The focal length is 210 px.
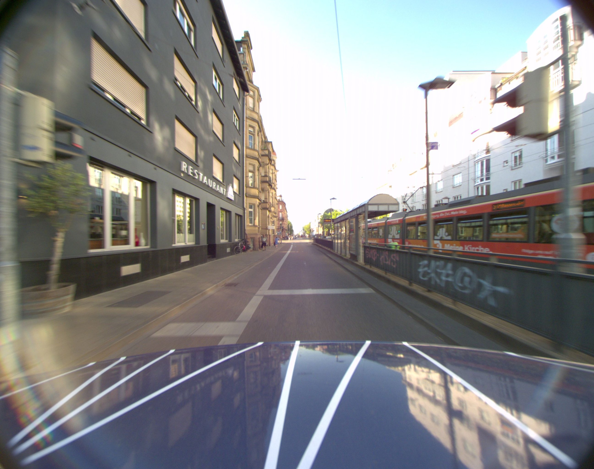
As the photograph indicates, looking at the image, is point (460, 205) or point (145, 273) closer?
point (145, 273)

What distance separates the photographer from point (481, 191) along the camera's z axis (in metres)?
22.8

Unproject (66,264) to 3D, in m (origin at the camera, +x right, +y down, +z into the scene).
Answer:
(-4.93, 0.59, 4.44)

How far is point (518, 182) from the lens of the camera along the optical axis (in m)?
19.3

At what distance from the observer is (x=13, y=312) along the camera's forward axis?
3.48 metres

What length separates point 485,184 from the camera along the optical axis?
2226cm

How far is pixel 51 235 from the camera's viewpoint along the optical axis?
4018 mm

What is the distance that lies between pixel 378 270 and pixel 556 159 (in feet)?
71.1

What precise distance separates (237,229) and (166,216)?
1039cm

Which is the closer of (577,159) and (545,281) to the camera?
(545,281)

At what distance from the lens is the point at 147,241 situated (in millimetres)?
7207

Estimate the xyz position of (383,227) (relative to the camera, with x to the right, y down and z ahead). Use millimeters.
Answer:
(8284, -871, 20271)

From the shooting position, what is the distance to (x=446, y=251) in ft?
37.5

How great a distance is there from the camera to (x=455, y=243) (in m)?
10.7

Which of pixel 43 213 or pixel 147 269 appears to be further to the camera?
pixel 147 269

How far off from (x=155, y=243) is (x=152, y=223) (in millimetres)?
678

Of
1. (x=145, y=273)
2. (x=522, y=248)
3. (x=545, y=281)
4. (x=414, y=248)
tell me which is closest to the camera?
(x=545, y=281)

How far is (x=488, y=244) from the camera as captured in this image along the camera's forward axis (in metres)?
8.82

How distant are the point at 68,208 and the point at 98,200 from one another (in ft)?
5.76

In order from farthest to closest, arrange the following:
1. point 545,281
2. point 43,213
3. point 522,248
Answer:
1. point 522,248
2. point 43,213
3. point 545,281

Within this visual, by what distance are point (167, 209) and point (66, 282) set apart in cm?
401

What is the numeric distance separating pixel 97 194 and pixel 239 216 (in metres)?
13.4

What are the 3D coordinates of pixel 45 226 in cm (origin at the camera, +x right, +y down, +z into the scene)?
(-466, -18, 385)
